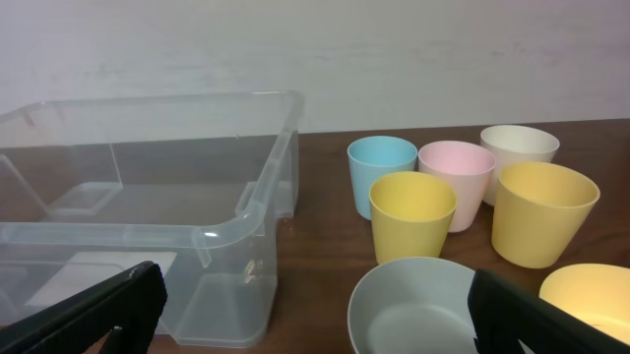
Q1. Which half of the photo could you skip when looking for the yellow cup near column 411, row 197, right or left?
A1. Left.

Q2. Suppose a half-photo thumbnail must exclude the pink cup near column 458, row 161. Which half, left or right, should it show?
A2. Left.

